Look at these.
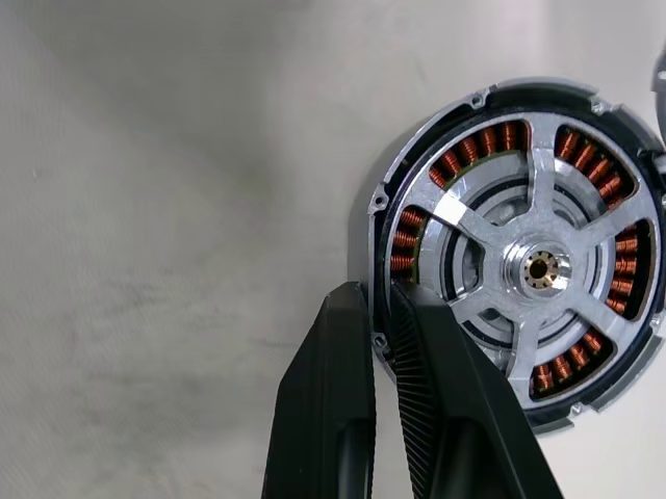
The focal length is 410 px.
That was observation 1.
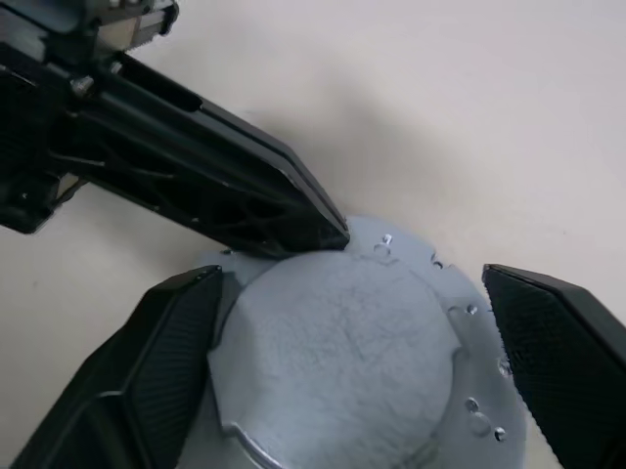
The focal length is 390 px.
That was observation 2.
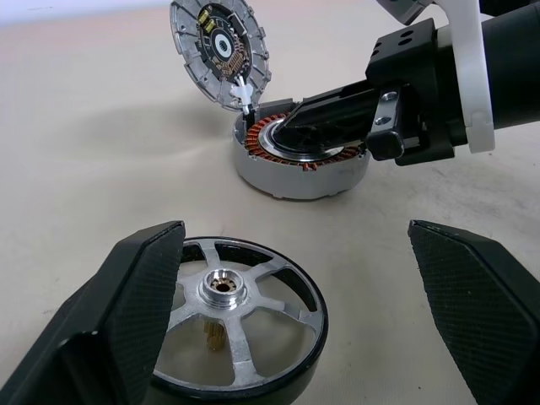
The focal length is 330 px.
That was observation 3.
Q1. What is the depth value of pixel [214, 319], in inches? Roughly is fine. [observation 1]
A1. Approx. 4 in

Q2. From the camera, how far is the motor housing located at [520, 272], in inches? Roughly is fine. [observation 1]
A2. Approx. 4 in

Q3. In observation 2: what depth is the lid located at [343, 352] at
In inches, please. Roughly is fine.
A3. Approx. 3 in

